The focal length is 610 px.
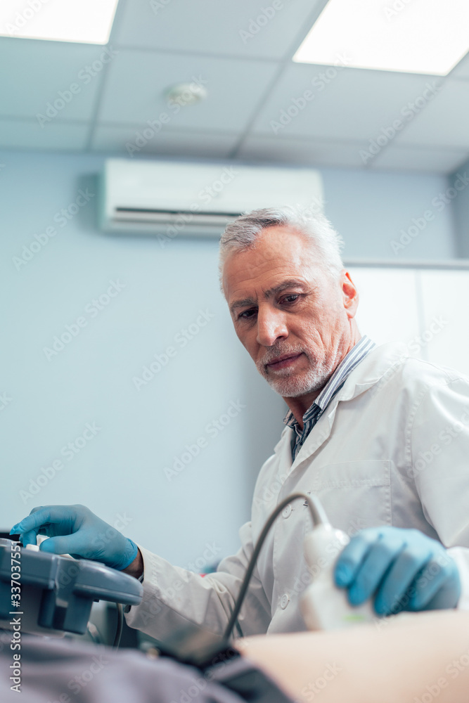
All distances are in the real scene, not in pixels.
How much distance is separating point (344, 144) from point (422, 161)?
465 mm

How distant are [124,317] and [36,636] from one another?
2188 mm

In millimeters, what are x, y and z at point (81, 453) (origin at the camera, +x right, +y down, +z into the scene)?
(-630, 418, 2510)

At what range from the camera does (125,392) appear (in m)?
2.59

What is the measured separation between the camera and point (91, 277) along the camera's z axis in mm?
2639

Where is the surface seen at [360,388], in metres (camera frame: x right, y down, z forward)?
(0.23, 0.07, 1.11)

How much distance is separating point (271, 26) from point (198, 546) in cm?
196

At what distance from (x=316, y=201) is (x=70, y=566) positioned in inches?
95.9

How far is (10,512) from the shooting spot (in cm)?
239

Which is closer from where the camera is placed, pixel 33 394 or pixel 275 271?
pixel 275 271

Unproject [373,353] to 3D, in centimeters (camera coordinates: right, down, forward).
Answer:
(27, 0, 118)

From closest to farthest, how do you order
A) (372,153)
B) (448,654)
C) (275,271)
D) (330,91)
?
1. (448,654)
2. (275,271)
3. (330,91)
4. (372,153)

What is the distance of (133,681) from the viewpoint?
1.15ft

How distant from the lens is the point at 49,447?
2482mm

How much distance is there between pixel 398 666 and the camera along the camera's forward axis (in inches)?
15.5

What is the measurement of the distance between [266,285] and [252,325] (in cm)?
10

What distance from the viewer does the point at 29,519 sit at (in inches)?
39.8

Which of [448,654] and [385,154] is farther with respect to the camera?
[385,154]

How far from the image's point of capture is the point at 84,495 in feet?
8.13

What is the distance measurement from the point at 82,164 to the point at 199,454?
54.1 inches

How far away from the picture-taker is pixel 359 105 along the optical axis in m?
2.42

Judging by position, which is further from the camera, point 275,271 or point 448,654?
point 275,271

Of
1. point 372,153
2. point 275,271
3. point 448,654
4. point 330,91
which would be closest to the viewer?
point 448,654
